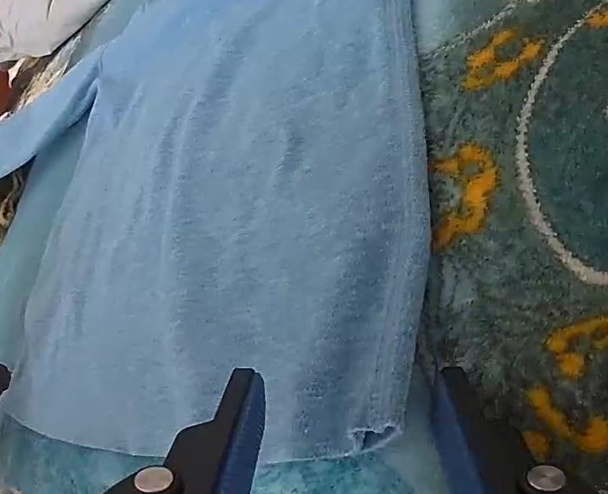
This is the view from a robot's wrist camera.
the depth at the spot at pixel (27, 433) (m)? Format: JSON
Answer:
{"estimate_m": 0.288}
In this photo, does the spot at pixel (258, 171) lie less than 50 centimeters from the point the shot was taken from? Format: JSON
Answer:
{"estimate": true}
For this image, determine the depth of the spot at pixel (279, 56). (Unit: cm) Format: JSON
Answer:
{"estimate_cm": 23.0}
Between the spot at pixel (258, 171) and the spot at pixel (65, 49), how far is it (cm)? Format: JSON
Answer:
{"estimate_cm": 78.9}
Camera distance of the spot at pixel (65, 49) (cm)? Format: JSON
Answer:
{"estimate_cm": 79.7}
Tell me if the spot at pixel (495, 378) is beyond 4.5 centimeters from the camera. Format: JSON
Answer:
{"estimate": true}
